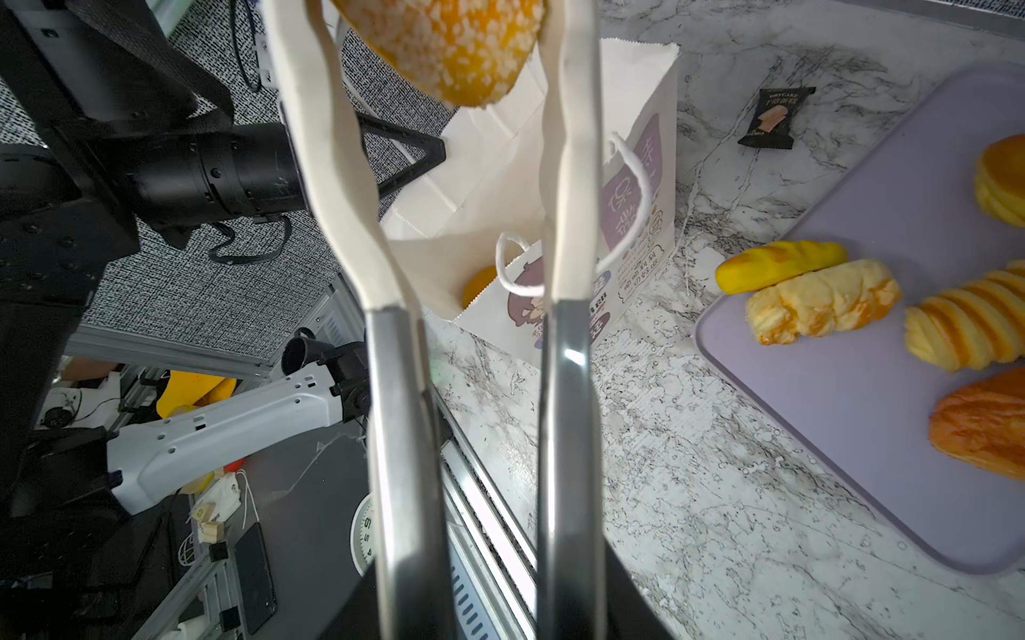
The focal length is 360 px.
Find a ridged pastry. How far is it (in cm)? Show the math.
Position in the image: (845, 296)
Edge pixels: (815, 271), (831, 332)
Size in the image = √((831 - 815)² + (332 - 271)²) = 63 px
True size ≈ 5.4 cm
Distance from the camera = focal length · true size / size in the image = 360 · 5.4 / 63 = 30.9 cm
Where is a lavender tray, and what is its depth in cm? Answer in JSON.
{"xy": [852, 394], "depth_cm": 33.4}
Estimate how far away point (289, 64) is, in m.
0.06
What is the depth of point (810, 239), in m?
0.38
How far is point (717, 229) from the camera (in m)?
0.43
